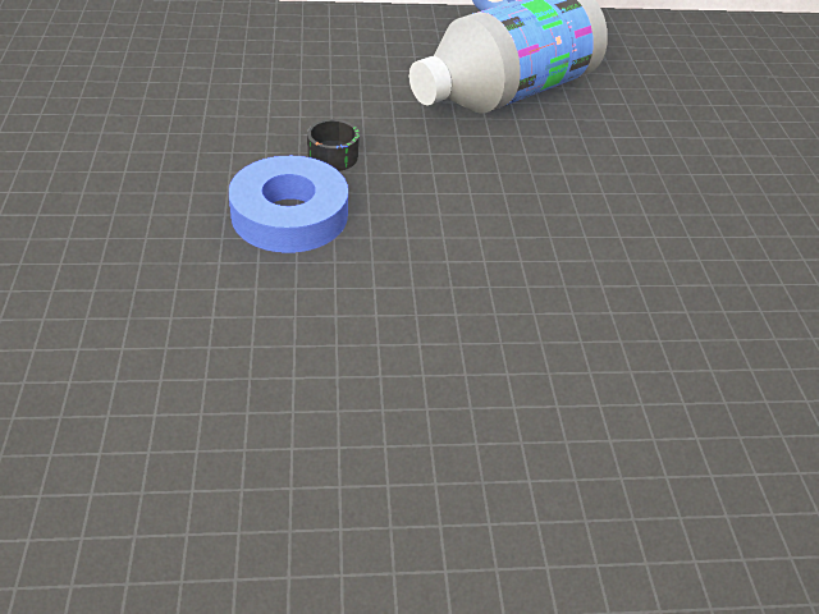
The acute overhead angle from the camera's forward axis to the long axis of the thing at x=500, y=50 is 49°.
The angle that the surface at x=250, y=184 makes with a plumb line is 90°.
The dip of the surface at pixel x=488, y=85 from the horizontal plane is 88°.
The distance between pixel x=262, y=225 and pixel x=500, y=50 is 21.0 centimeters.
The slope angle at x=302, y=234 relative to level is 90°.
